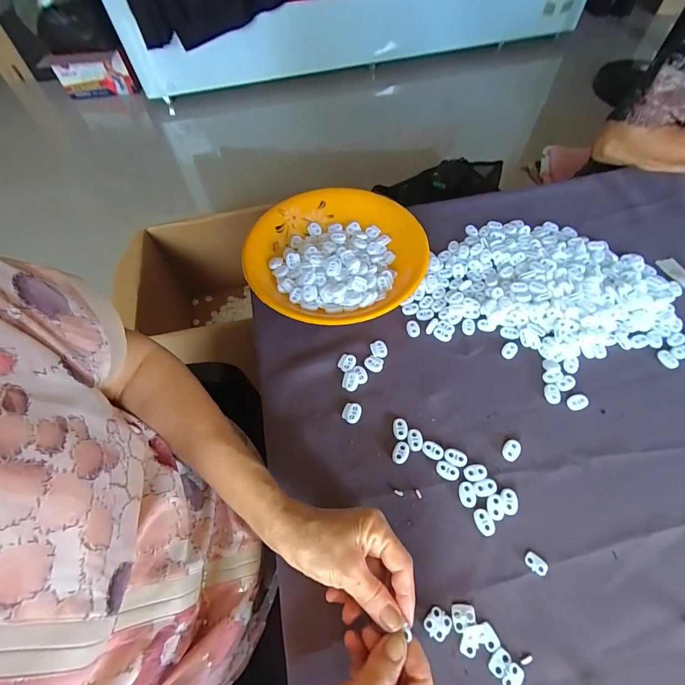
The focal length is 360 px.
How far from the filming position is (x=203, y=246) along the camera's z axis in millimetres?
1039

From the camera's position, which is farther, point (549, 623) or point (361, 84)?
point (361, 84)

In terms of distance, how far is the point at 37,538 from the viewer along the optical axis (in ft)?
0.58

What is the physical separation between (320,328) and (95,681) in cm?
34.6

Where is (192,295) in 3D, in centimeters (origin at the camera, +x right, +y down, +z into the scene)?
(-51.0, -16.0, 121.6)

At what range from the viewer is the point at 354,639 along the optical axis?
26.5cm

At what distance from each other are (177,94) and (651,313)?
100.13 inches

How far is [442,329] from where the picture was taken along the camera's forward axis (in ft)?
1.48

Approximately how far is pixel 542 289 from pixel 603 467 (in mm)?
219

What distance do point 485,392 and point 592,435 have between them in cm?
11.4

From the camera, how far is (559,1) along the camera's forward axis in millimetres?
1972

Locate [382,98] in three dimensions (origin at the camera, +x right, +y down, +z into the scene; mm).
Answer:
(277, -1677, 2451)

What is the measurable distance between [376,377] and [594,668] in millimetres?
304

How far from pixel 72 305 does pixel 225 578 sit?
0.854 ft

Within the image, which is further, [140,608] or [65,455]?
[140,608]

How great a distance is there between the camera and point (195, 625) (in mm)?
278

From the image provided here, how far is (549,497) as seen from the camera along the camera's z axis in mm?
349

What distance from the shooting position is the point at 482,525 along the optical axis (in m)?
0.34

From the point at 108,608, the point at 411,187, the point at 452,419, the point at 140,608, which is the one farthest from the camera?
the point at 411,187

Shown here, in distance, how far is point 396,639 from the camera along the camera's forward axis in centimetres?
25.6

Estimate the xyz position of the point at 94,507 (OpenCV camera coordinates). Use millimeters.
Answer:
(-144, 96, 207)

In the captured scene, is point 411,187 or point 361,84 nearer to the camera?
point 411,187

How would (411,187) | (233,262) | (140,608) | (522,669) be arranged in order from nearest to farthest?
(140,608) < (522,669) < (411,187) < (233,262)
